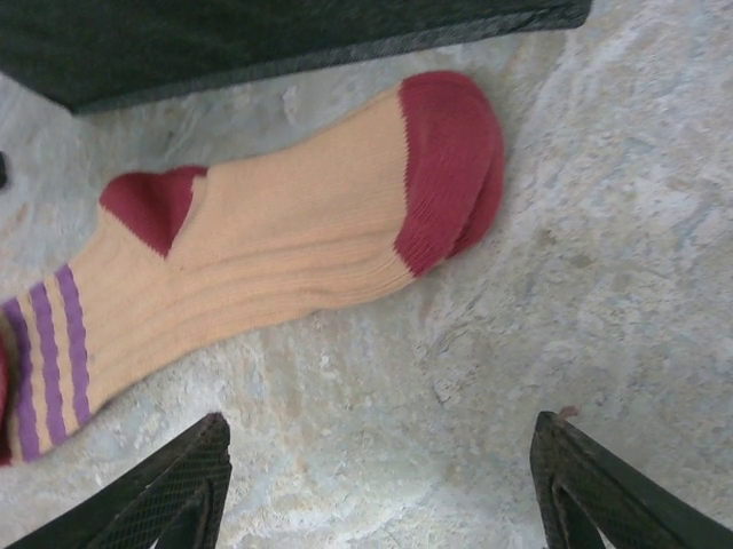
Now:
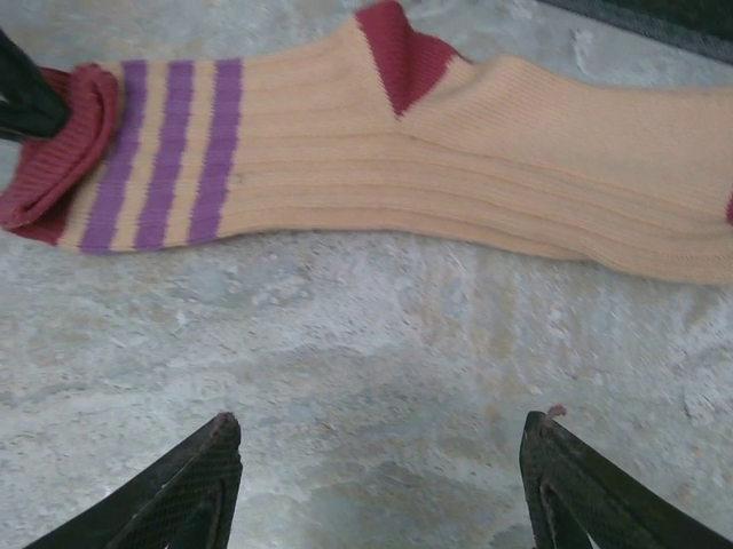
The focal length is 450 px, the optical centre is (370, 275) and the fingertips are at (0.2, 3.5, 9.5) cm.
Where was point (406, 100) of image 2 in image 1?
[168, 238]
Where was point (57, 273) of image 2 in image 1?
[23, 481]
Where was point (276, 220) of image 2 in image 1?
[120, 382]
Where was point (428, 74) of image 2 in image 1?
[181, 205]
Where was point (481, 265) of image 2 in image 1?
[265, 343]
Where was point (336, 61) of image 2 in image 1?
[112, 236]
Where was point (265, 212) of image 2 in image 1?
[110, 380]
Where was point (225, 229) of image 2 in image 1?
[92, 406]
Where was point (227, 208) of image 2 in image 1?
[89, 388]
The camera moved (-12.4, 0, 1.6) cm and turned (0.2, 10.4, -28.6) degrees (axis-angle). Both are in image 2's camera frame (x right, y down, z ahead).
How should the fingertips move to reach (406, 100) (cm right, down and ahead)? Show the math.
Match in image 1: (168, 238)
Lens distortion: small
Corrected for the turn = (168, 238) rotated by (-0.2, -10.4, 28.6) degrees = (112, 113)
Parallax in x = 112 − 406 = -294 px
Pixels from centre = 112 − 370 = -258 px
Depth = (focal length × move right − pixels from centre × move ahead) ÷ parallax = (450 × (-12.4) − (-258) × 1.6) ÷ (-294) = (-5580 − (-412.8)) ÷ (-294) = -5167.2 ÷ (-294) = 17.6 cm
Right of the camera = (x − centre x) × depth ÷ focal length = (406 − 370) × 17.6 ÷ 450 = 1.4 cm
Down from the camera = (y − centre y) × depth ÷ focal length = (100 − 275) × 17.6 ÷ 450 = -6.8 cm
Offset = (right, down, depth) − fingertips = (1.4, -6.8, 17.6) − (0.2, 3.5, 9.5) = (1.2, -10.3, 8.1) cm
Would closing now pinch that exact spot? no
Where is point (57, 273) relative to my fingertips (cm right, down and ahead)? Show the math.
Match in image 1: (23, 481)
Lens distortion: small
Corrected for the turn = (23, 481) rotated by (-0.2, -10.4, 28.6) degrees = (-203, 272)
Parallax in x = -203 − 57 = -260 px
Pixels from centre = -203 − 370 = -573 px
Depth = (focal length × move right − pixels from centre × move ahead) ÷ parallax = (450 × (-12.4) − (-573) × 1.6) ÷ (-260) = (-5580 − (-916.8)) ÷ (-260) = -4663.2 ÷ (-260) = 17.9 cm
Right of the camera ≈ -12.6 cm
Down from the camera ≈ -0.1 cm
Offset = (right, down, depth) − fingertips = (-12.6, -0.1, 17.9) − (0.2, 3.5, 9.5) = (-12.8, -3.6, 8.4) cm
Would closing now pinch that exact spot? no
